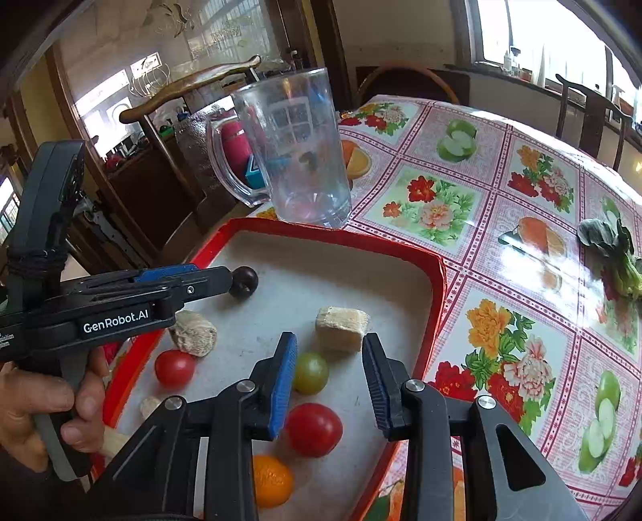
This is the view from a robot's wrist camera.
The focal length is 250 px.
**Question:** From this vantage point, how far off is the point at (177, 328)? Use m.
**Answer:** 0.156 meters

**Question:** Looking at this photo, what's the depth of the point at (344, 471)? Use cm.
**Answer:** 11.0 centimeters

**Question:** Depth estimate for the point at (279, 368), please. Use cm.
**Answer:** 8.8 centimeters

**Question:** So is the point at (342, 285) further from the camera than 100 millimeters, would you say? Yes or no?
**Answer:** Yes

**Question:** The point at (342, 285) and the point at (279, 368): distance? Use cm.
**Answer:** 11.0 centimeters

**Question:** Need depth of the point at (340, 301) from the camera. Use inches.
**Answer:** 7.2 inches

